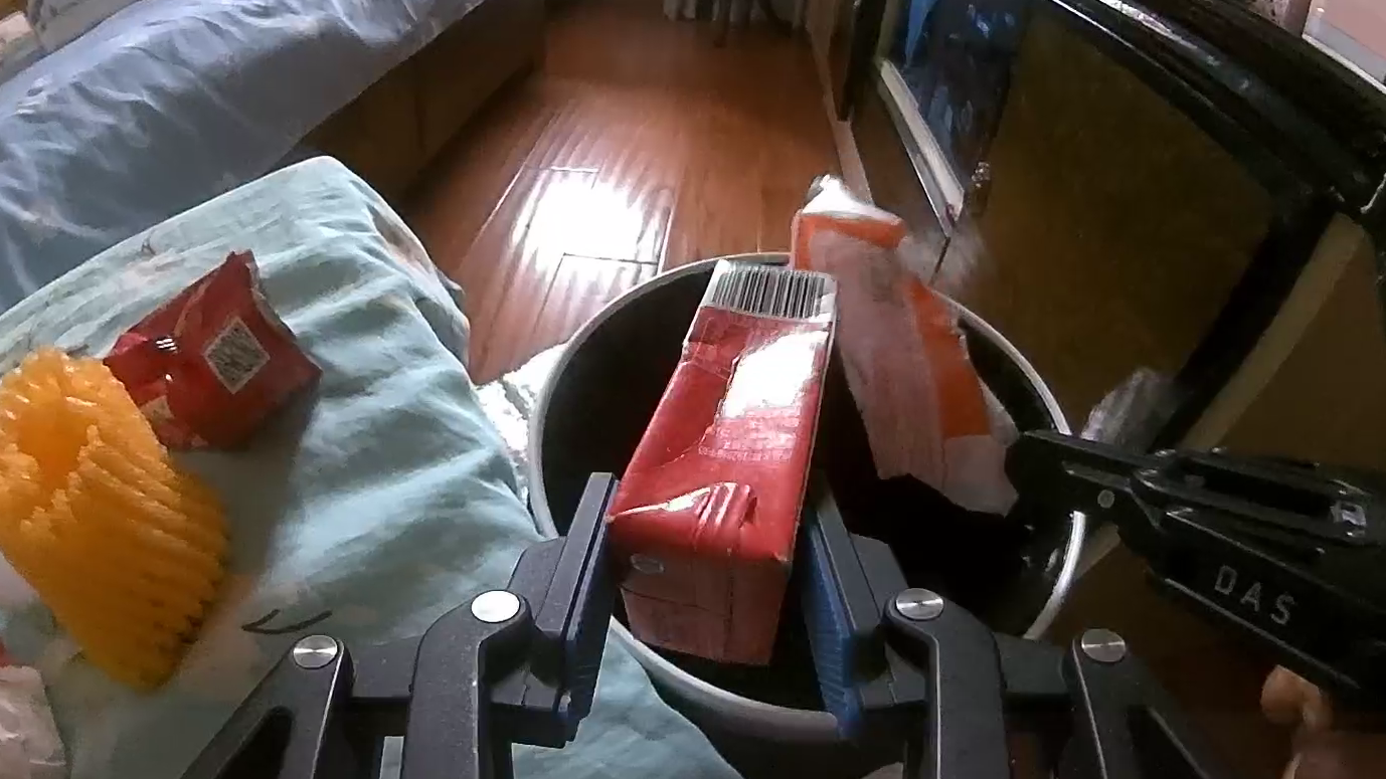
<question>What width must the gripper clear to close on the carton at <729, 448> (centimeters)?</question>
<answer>About 3.1 cm</answer>
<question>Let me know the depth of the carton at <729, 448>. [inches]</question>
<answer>About 4.3 in</answer>
